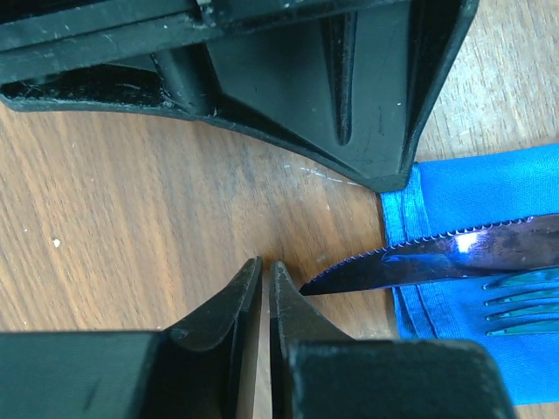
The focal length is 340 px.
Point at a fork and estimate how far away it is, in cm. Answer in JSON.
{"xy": [534, 305], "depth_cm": 11.8}
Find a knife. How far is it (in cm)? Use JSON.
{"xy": [522, 244], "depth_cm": 11.6}
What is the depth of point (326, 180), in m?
0.14
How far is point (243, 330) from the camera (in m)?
0.08
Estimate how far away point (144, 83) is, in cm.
7.9
